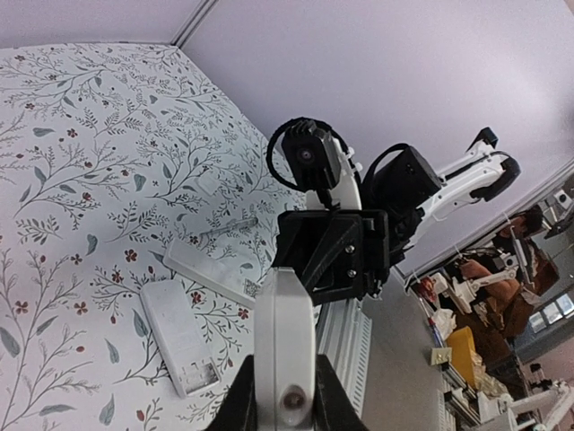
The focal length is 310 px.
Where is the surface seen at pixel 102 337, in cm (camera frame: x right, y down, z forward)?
(-17.9, 12.3, 24.8)

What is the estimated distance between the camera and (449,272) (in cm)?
132.8

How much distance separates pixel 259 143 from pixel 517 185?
2.374 ft

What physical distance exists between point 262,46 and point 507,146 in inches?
28.11

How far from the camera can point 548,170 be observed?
0.636m

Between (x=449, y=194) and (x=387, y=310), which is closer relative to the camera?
(x=449, y=194)

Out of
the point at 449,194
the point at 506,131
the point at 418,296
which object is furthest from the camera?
the point at 418,296

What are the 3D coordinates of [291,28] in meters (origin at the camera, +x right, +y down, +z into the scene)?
(0.019, -0.479, 0.703)

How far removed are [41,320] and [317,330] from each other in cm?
40.6

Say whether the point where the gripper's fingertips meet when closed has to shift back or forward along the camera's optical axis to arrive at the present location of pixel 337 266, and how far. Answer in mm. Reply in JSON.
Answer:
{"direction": "forward", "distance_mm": 142}

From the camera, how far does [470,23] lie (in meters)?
0.567

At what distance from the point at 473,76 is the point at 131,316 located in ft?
2.793

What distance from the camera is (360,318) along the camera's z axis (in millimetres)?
597

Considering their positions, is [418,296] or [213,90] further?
[418,296]

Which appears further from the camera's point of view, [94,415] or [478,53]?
[478,53]

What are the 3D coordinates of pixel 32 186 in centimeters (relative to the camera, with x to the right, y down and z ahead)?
(-28.9, -2.9, 26.8)

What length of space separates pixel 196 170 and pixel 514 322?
4.905m

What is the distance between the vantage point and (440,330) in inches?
33.34

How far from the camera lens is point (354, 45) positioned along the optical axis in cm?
67.9

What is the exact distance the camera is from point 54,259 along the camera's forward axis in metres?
0.251

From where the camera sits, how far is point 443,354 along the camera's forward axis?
773 millimetres

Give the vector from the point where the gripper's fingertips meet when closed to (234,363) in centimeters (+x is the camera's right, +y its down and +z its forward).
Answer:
(-6.1, 13.3, 24.6)

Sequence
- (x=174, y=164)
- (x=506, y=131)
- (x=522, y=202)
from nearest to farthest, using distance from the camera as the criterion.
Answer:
(x=174, y=164) → (x=506, y=131) → (x=522, y=202)

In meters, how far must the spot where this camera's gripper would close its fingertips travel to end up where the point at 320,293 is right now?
0.126

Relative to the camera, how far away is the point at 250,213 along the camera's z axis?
54.8 centimetres

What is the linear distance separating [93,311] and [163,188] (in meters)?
0.220

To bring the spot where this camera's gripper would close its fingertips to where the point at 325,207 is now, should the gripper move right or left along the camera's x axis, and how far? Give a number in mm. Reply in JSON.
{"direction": "right", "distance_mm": 34}
